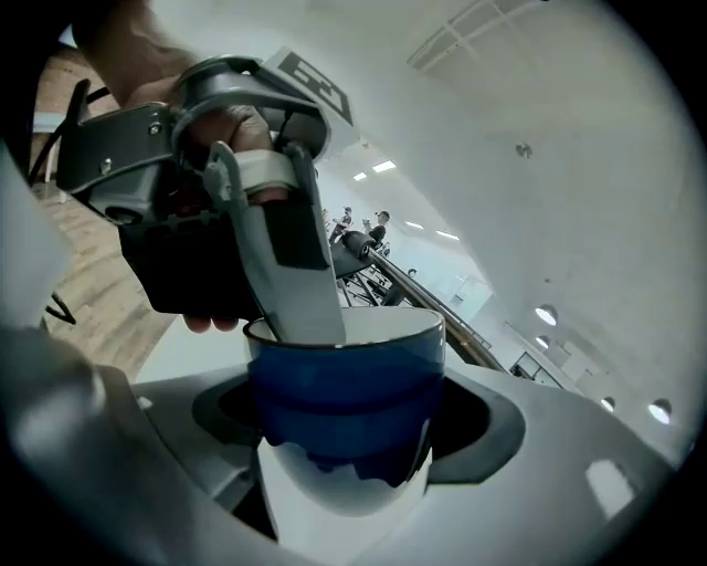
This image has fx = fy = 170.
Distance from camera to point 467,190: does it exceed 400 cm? no
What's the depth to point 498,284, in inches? About 141.2 in.
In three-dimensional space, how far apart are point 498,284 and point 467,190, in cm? It comes to 292.2 cm.
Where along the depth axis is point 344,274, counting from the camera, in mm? Close to 1023 mm.
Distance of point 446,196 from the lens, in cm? Roughly 222.2 cm.
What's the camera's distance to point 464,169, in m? Roughly 1.917 m.
